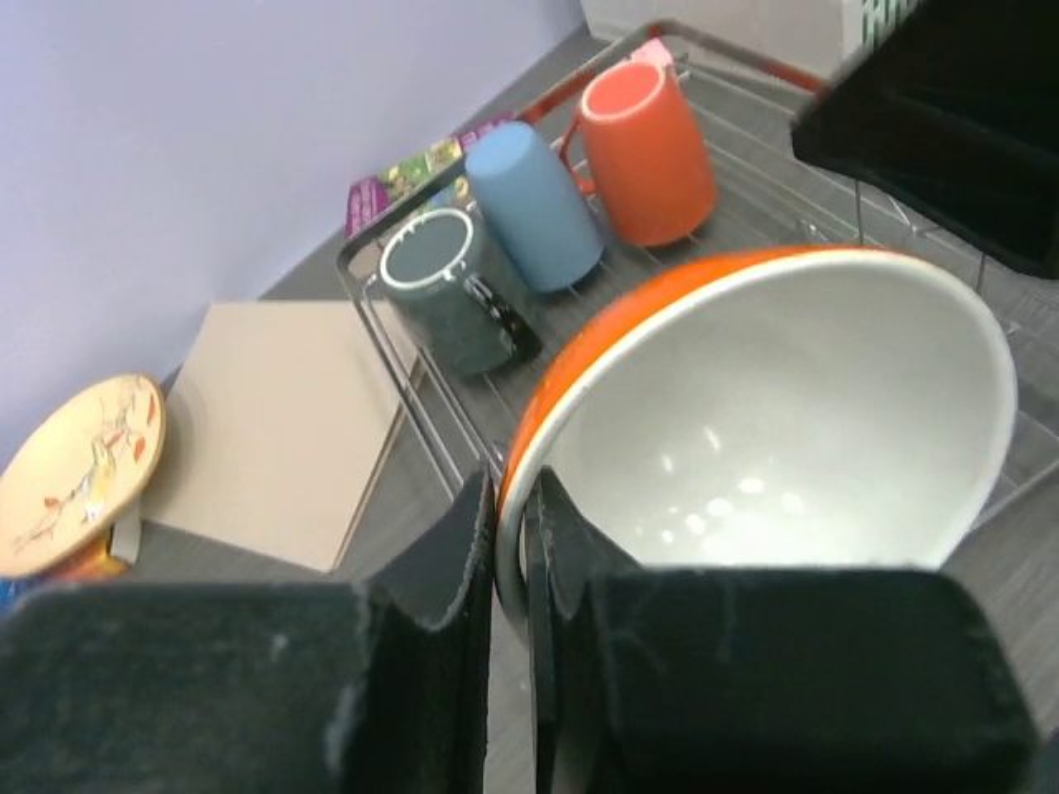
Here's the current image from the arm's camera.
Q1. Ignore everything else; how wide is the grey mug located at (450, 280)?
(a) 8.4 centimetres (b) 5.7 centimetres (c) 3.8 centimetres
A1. (a)

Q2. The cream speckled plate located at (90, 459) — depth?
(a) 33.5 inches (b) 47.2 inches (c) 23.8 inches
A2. (c)

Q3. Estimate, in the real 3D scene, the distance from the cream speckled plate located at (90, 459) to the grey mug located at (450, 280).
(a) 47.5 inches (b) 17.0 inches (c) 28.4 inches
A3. (b)

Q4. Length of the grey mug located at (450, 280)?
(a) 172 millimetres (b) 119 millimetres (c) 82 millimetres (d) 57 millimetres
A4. (b)

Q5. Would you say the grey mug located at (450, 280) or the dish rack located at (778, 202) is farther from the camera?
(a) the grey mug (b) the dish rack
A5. (b)

